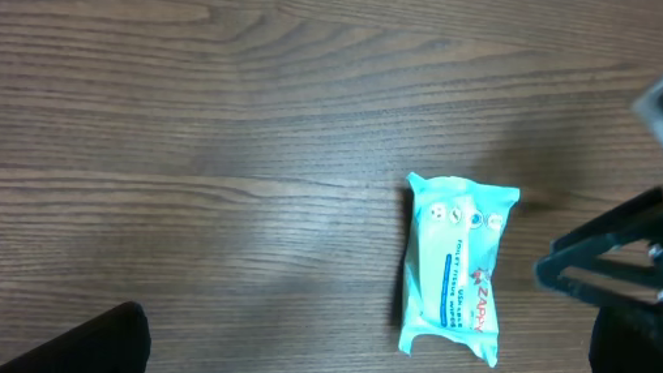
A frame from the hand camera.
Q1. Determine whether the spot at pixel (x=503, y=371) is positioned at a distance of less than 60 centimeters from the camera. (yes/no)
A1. Yes.

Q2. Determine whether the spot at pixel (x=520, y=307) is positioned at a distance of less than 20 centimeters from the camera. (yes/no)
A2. No.

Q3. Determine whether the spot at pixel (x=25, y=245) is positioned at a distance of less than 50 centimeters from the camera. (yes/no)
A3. Yes.

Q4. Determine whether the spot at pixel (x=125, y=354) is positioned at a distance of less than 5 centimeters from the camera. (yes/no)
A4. No.

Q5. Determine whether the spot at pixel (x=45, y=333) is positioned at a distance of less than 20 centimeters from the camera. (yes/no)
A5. No.

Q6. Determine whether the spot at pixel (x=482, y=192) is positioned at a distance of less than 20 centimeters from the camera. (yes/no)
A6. No.

